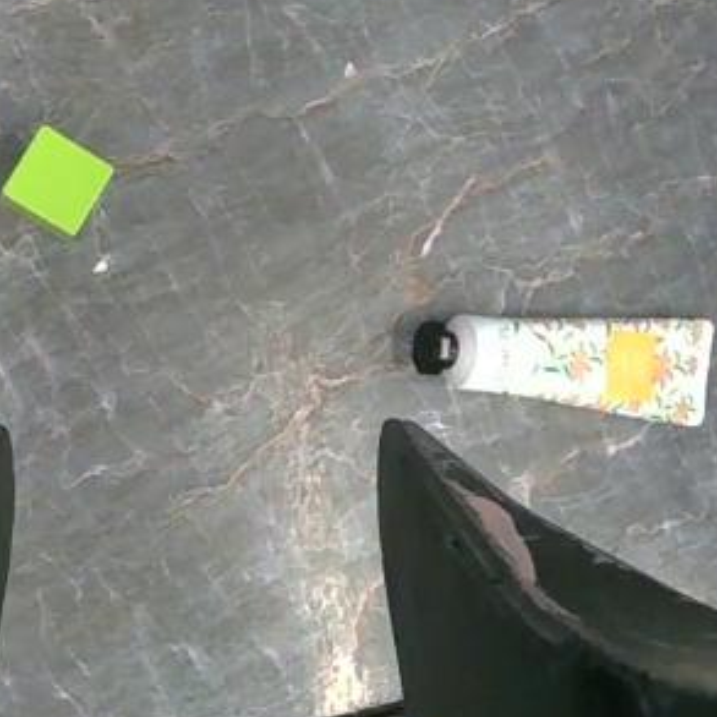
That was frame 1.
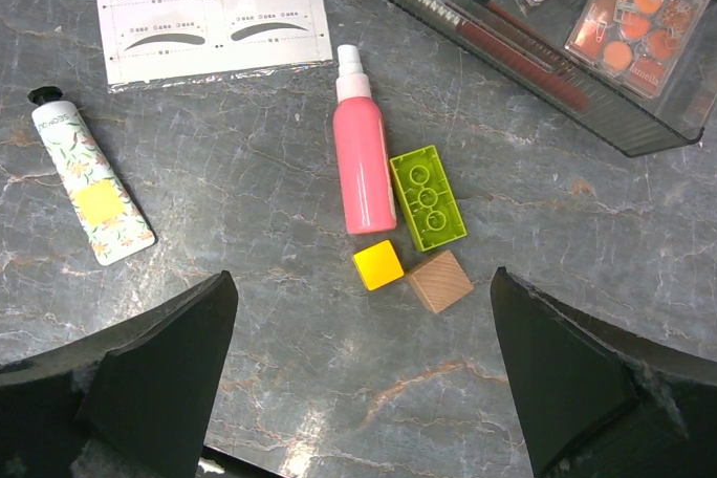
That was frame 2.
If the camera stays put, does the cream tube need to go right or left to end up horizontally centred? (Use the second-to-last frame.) left
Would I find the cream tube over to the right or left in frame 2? left
